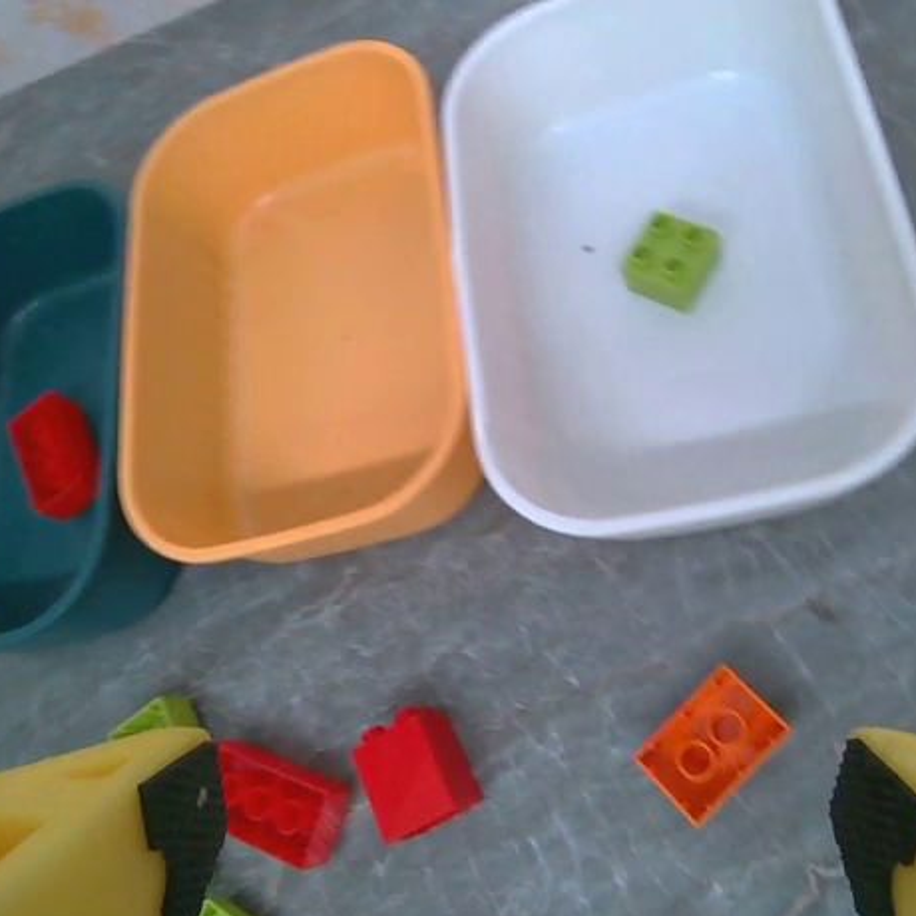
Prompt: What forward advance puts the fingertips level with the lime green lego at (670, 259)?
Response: Something like 27.0 cm.

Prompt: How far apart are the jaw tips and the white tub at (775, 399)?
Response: The fingertips are 26.1 cm from the white tub at (775, 399).

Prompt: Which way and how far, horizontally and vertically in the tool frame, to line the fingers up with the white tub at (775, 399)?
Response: In the gripper's frame, pointing the fingers straight at the white tub at (775, 399) calls for a shift of 10.4 cm to the right and 4.2 cm down.

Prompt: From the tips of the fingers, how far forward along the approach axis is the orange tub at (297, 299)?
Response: 34.9 cm ahead.

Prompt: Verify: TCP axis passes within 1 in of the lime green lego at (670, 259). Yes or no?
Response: no

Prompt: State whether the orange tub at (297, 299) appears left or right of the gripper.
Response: Going by the photo, left.

